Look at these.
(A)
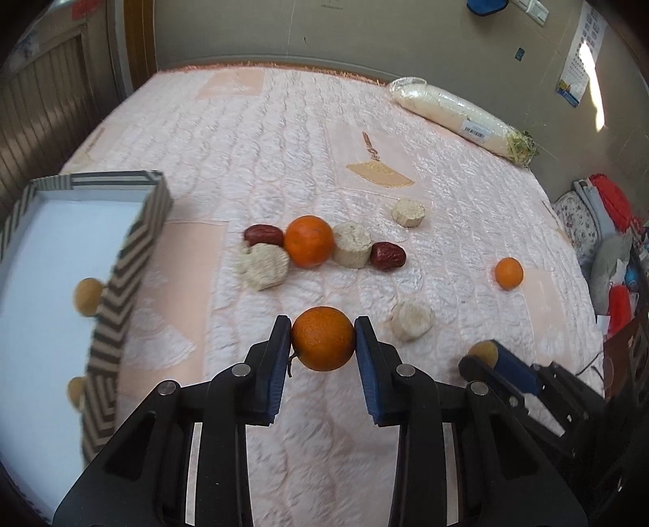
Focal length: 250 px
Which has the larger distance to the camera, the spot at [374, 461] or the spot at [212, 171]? The spot at [212, 171]
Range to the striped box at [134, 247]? 13.0 cm
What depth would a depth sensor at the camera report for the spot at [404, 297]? 17.8 cm
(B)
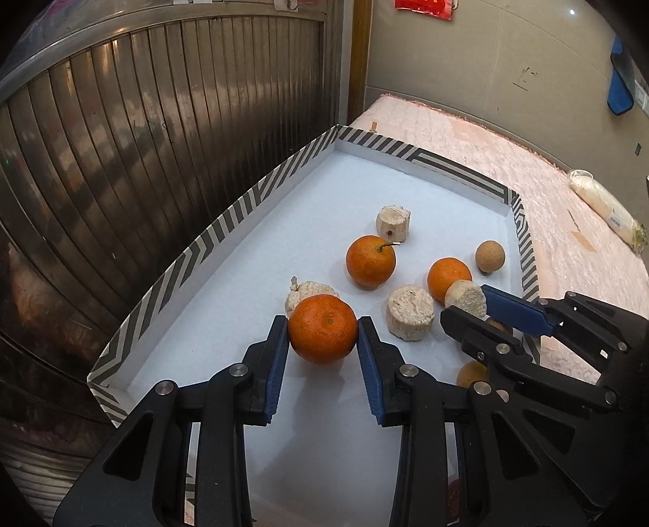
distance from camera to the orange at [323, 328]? 10.5 cm
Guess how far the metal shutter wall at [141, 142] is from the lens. 18.2 cm
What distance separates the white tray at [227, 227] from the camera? 16.4 cm
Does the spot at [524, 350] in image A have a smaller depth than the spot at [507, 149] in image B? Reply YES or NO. YES
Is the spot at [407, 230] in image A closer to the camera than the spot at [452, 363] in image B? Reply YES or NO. NO
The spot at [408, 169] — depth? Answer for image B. 25.2 cm
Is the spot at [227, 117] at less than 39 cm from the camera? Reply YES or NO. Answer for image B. YES
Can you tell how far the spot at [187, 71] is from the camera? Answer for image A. 34.5 cm
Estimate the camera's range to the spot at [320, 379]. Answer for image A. 13.9 cm
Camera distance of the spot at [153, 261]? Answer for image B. 25.6 cm
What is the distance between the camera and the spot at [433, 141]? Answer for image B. 33.8 cm
